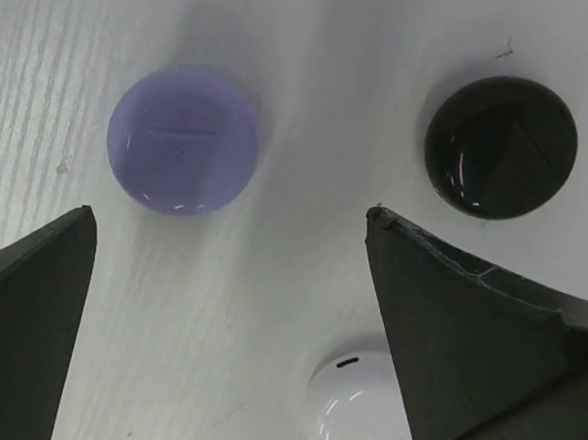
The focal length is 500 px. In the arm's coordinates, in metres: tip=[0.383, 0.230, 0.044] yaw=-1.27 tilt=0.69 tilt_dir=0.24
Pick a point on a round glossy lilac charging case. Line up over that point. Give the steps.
Round glossy lilac charging case: at (182, 140)
Where the gripper would land: (227, 202)
Error right in the image ≈ -0.013 m
Error up in the image ≈ 0.021 m
Image right, in the arm's axes = (cos(yaw), sin(yaw)) = (cos(-1.27), sin(-1.27)) = (0.296, -0.955)
Image up, in the arm's axes = (-sin(yaw), cos(yaw)) = (0.955, 0.296)
Move = error right * image right + error up * image up = -0.013 * (0.296, -0.955) + 0.021 * (0.955, 0.296) = (0.016, 0.019) m
Goal = tip + move = (0.383, 0.230) + (0.016, 0.019) = (0.399, 0.249) m
Distance to move = sqrt(0.016^2 + 0.019^2) = 0.025 m
Lined up to begin with (within 0.02 m)? 0.025 >= 0.02, so no
